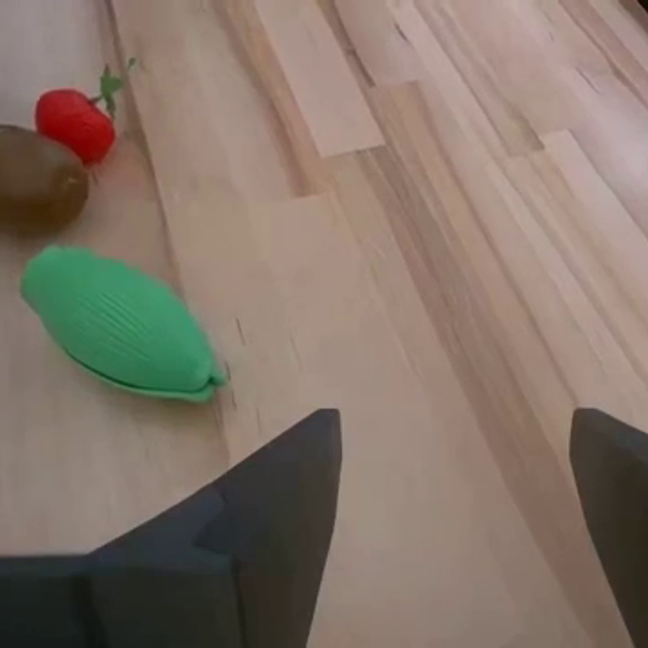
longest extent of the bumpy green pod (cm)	9
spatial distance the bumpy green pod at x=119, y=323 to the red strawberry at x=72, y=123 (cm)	14
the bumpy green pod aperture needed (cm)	5
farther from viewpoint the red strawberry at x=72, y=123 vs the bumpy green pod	red strawberry
